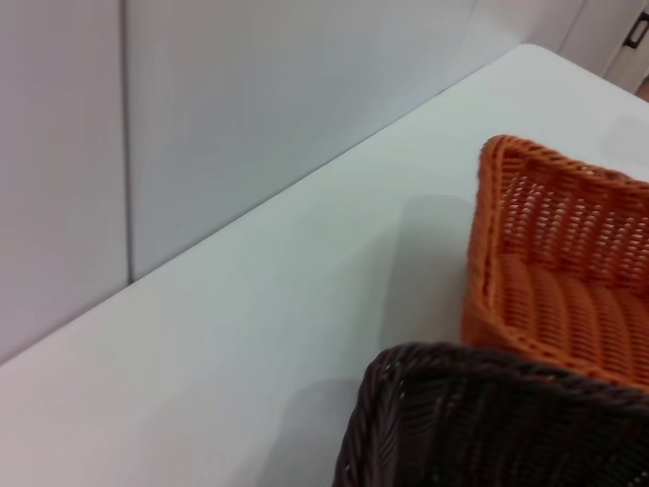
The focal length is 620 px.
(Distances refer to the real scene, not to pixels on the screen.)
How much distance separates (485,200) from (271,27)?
0.567 feet

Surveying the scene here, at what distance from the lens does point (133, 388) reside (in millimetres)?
369

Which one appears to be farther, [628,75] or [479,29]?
[628,75]

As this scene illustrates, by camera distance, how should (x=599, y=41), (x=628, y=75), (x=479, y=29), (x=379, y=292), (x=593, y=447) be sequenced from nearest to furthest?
(x=593, y=447), (x=379, y=292), (x=479, y=29), (x=599, y=41), (x=628, y=75)

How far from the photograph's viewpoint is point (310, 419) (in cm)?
37.5

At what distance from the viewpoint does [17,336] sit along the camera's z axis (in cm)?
36.3

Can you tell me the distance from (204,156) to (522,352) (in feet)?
0.74

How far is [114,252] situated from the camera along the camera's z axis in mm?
386

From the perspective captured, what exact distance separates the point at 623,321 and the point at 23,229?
408 mm

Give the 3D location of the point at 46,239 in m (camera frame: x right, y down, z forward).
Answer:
(-0.145, -0.003, 0.333)

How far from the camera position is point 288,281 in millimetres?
448

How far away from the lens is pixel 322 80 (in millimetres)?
462

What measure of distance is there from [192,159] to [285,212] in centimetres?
12.1

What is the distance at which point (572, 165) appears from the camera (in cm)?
46.1

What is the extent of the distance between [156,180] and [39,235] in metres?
0.08

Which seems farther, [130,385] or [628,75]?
[628,75]

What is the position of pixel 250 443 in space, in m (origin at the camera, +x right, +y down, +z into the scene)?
(-0.038, 0.114, 0.358)

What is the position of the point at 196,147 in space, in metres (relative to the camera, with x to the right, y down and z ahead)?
(-0.076, -0.062, 0.389)

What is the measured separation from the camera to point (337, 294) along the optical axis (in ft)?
1.47

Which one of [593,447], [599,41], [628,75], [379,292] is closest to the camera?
[593,447]

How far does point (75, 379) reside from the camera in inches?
14.41

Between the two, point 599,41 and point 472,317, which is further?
point 599,41

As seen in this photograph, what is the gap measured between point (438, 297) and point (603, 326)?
0.12 metres
